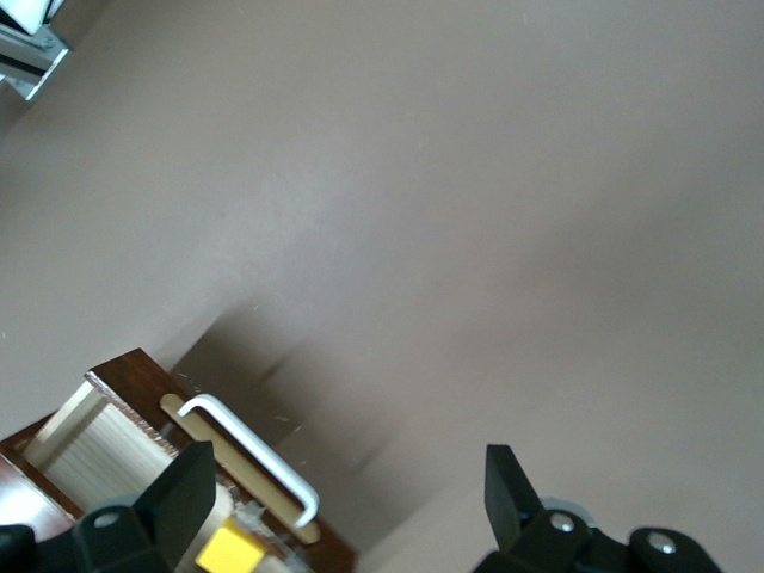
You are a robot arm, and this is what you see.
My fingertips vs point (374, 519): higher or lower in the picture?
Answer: higher
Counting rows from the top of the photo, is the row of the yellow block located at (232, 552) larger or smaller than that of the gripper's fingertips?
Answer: larger
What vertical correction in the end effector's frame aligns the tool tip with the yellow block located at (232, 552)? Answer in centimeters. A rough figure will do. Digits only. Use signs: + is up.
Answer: -23
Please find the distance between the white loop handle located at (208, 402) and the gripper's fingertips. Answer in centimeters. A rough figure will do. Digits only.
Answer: 33
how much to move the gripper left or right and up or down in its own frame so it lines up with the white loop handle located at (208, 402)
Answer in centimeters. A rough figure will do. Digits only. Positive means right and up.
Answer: [-16, -8]
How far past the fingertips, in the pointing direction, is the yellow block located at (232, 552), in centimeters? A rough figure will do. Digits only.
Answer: 26
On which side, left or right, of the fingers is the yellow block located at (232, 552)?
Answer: left
